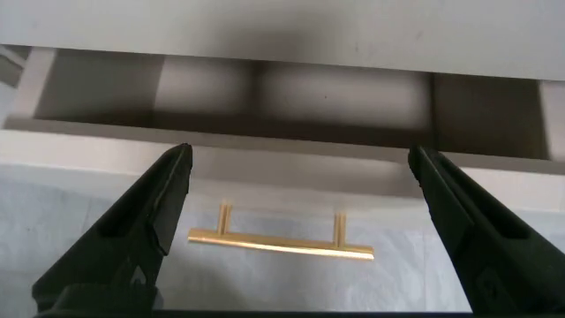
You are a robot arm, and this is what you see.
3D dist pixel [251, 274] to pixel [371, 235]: 27.7 centimeters
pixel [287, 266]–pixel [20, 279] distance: 60.4 centimeters
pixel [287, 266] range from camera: 62.6 centimeters
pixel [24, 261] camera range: 66.0 centimeters
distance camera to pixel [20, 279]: 64.9 centimeters
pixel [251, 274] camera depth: 62.3 centimeters
